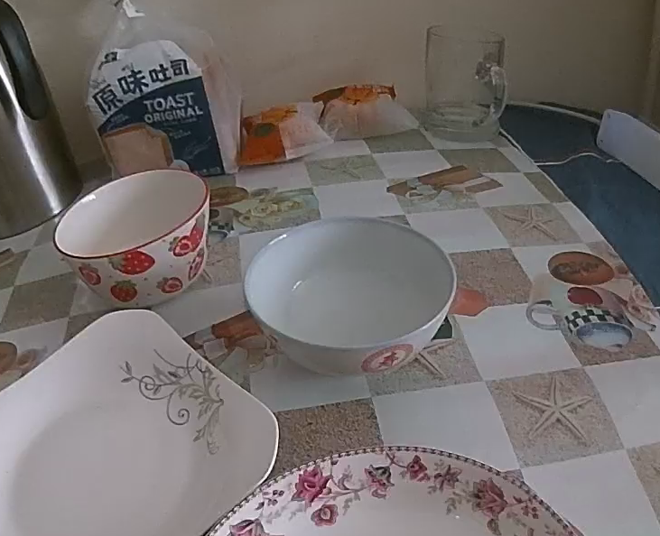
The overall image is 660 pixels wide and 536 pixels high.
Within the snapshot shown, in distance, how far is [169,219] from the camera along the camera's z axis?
416mm

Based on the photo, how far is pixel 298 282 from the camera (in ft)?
1.110

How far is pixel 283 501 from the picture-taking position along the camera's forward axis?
22.7 cm

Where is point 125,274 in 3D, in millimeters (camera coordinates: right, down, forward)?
(-132, -1, 345)

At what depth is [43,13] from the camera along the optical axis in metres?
0.513

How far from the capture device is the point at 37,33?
0.523m

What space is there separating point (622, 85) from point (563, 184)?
30.3cm

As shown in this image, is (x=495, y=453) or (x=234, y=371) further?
(x=234, y=371)

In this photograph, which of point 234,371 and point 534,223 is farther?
point 534,223

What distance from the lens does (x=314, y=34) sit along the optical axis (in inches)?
23.39

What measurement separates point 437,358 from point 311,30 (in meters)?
0.429

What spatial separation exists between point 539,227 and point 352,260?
0.599ft

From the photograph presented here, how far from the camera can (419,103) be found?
657 mm

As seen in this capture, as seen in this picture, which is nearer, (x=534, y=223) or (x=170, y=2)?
(x=534, y=223)

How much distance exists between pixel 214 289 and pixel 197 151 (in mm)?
188

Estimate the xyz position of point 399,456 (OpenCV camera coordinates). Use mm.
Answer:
(32, 83, 237)

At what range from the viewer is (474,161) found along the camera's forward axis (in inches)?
21.24

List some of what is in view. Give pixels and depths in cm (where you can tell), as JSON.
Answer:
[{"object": "glass mug", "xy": [462, 76]}, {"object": "strawberry bowl", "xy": [137, 247]}, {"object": "pale bowl", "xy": [349, 292], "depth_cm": 33.5}, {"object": "square plate", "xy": [101, 464], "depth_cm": 26.9}]
